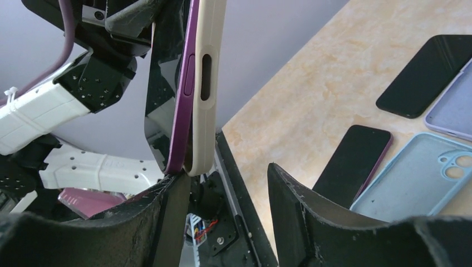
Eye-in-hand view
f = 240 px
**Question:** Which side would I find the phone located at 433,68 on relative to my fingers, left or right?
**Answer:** right

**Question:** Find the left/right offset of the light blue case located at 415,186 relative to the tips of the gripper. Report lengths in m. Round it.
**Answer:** 0.23 m right

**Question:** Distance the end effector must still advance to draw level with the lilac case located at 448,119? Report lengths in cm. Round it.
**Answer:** 13 cm

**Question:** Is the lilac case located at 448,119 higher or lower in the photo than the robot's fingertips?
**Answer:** higher

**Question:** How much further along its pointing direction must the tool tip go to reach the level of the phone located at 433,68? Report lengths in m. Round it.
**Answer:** 0.23 m

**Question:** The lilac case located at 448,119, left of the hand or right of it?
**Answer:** right

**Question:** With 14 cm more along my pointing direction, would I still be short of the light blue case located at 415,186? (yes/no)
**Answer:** no

